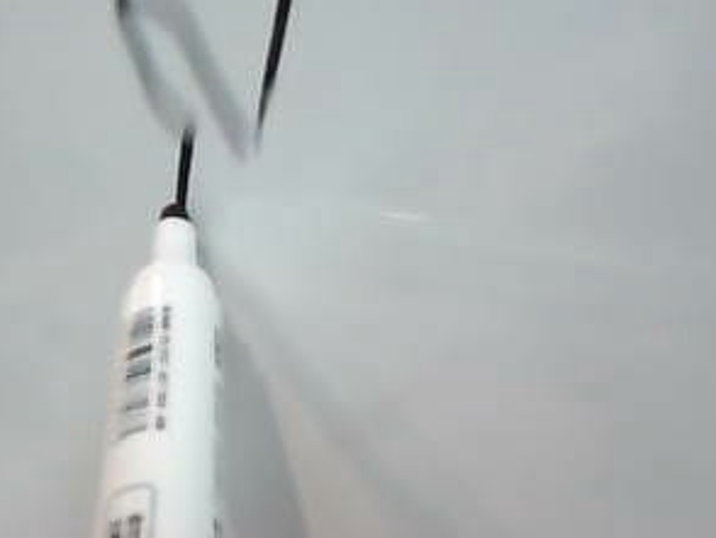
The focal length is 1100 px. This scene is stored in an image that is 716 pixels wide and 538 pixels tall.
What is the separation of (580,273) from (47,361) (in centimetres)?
11.9

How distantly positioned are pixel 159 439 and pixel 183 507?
0.038ft

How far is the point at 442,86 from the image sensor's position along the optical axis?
0.147m

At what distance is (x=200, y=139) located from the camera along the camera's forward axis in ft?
0.573

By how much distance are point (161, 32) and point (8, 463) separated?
4.70 inches

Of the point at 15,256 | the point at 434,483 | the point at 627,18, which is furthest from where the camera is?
the point at 15,256

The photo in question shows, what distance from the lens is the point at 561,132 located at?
140 mm

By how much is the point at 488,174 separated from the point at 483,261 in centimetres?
1.2

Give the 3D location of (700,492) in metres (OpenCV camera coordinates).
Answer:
(0.043, 0.029, 0.145)

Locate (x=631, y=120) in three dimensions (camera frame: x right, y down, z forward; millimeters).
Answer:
(31, -17, 134)

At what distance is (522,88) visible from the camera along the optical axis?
0.463 feet

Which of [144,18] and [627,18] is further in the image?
[144,18]

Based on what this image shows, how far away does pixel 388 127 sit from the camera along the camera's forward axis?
0.154 metres

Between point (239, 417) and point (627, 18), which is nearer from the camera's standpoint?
point (627, 18)

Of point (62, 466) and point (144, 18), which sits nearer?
point (144, 18)

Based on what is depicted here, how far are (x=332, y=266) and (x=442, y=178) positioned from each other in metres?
0.025

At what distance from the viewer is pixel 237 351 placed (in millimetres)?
186

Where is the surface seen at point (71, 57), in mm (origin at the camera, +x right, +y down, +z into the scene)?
(-48, -36, 185)

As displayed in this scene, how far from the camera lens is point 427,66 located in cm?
14.8

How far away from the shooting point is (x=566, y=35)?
13.6cm

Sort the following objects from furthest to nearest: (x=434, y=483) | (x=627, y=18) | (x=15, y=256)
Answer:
(x=15, y=256)
(x=434, y=483)
(x=627, y=18)

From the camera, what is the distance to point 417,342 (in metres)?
0.163
